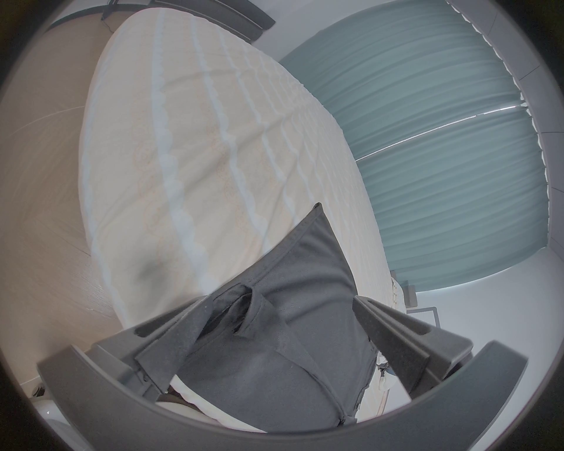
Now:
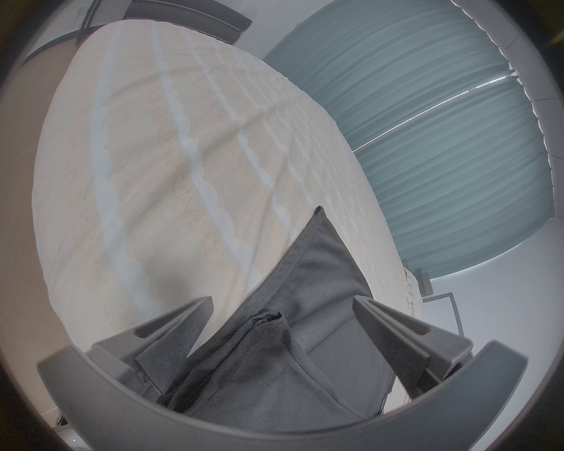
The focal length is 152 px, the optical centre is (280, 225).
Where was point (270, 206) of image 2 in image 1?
[281, 195]
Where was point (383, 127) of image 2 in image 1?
[387, 141]
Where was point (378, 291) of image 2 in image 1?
[362, 287]
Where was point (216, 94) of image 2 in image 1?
[246, 97]
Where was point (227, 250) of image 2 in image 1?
[250, 220]
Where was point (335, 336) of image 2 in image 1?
[322, 310]
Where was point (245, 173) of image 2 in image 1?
[265, 167]
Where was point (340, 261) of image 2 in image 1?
[331, 250]
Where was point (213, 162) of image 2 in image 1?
[244, 155]
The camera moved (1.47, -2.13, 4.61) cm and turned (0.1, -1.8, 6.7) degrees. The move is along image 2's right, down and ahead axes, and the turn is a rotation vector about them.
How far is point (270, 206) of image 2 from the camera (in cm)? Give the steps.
Match in image 1: (281, 195)
Lens distortion: small
Without the rotation = (281, 195) rotated by (-0.1, 1.8, -6.7) degrees = (282, 195)
Parallax in x = 282 - 270 = 12 px
Pixels from centre = 282 - 280 = 2 px
Depth = (focal length × move right - pixels from centre × move ahead) / parallax = (152 × 1.47 - 2 × 4.61) / 12 = (223.44 - 9.22) / 12 = 214.22 / 12 = 17.9 cm
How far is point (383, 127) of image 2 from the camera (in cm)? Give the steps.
Match in image 1: (387, 141)
Lens distortion: too large to triangulate
Depth ≈ 108.8 cm
